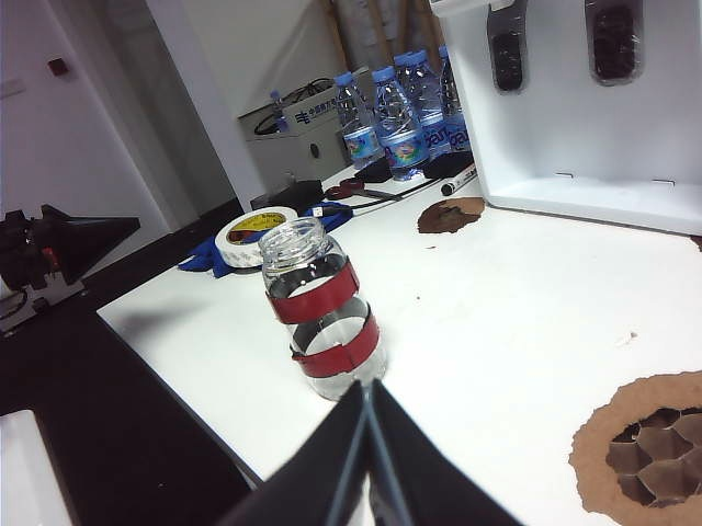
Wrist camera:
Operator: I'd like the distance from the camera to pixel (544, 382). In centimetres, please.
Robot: 31.3 centimetres
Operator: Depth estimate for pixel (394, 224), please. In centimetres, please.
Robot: 62.6 centimetres
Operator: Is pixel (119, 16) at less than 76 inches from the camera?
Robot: no
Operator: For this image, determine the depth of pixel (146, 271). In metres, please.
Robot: 3.511 metres
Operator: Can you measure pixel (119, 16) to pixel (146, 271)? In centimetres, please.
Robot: 191.4 centimetres
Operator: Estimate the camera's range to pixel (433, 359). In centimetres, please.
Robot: 36.8 centimetres
